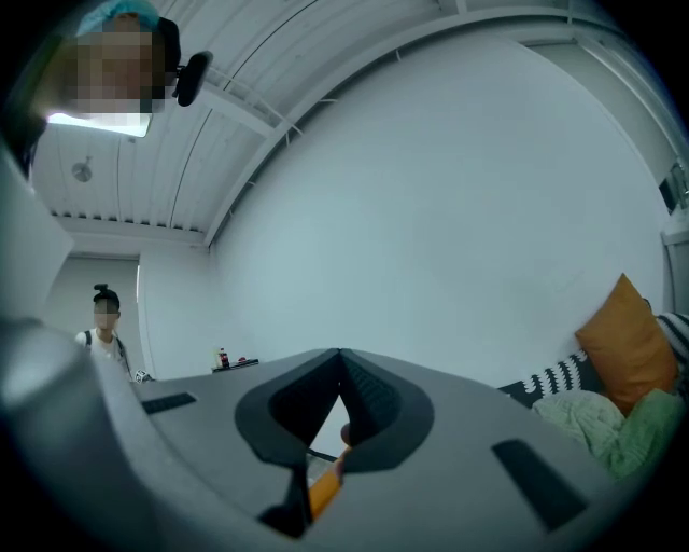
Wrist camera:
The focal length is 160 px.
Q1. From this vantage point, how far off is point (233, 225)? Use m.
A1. I'd estimate 1.670 m.

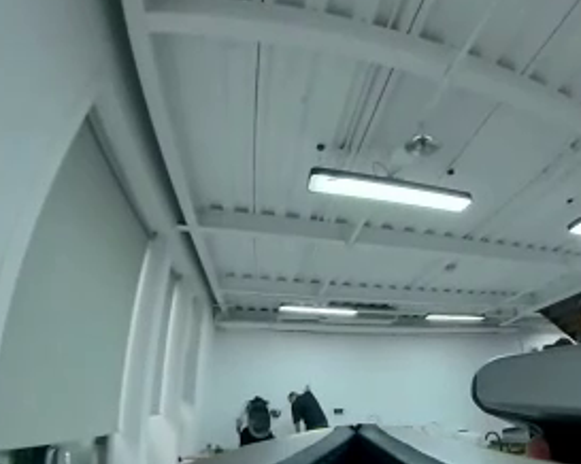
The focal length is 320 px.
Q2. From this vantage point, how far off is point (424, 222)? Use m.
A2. I'd estimate 2.943 m.

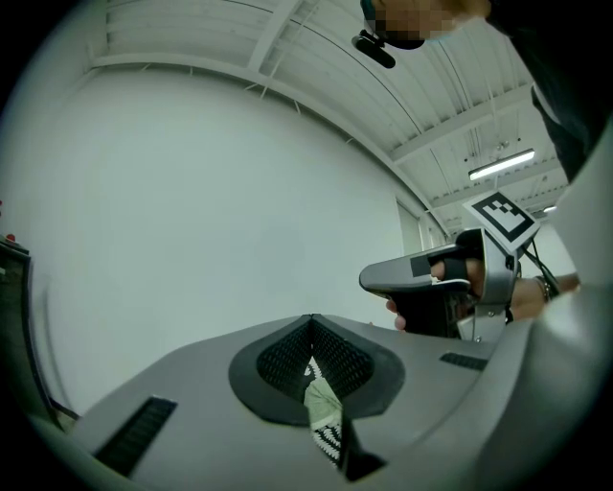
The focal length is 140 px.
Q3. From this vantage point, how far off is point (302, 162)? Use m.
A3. I'd estimate 1.013 m.

